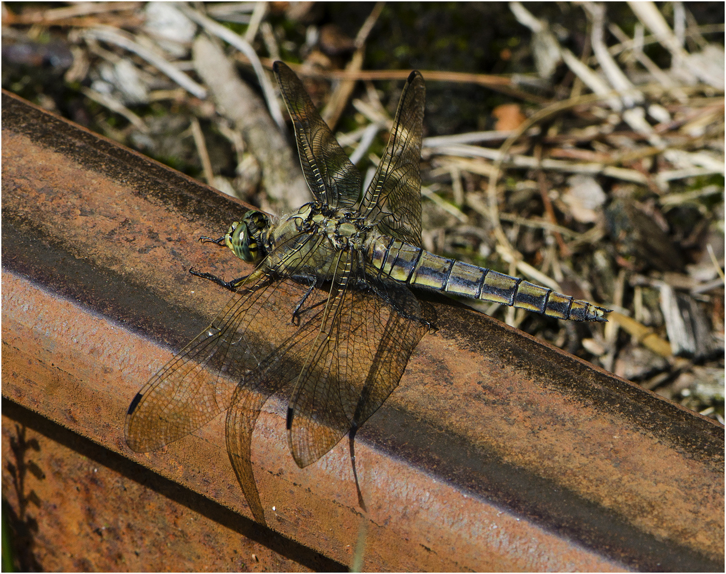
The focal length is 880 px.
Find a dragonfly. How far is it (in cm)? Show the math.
Pixel: (321, 304)
Opposite edges: (154, 449), (423, 79)
Span in the image = √((423 - 154)² + (449 - 79)²) = 457 px
True span ≈ 5.5 cm
Distance from the camera = focal length × true span / span in the image = 880 × 5.5 / 457 = 10.6 cm
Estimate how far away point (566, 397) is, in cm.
9.5
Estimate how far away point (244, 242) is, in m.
0.107
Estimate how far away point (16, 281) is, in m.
0.097
